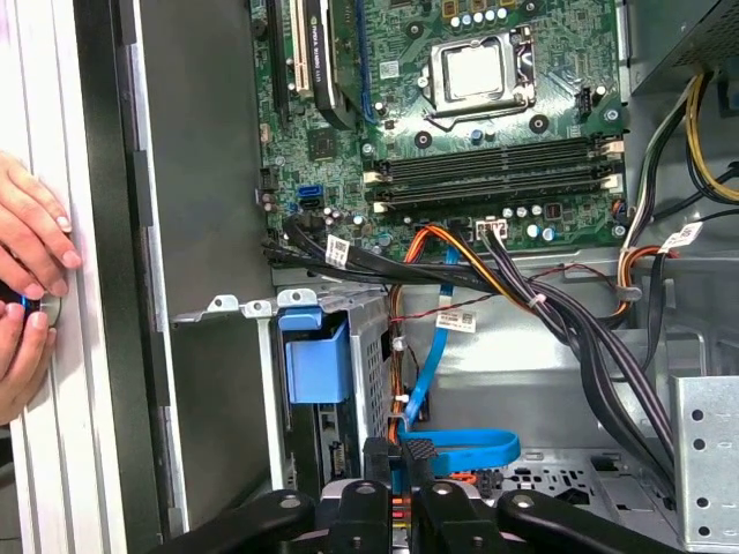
the depth at pixel (184, 68), in inches?

About 9.8 in from the camera.

Camera distance of pixel (331, 51), in inches?

It's 10.0 in away.

Pixel (199, 379) is how far from the camera, in inches?

9.7 in, roughly.

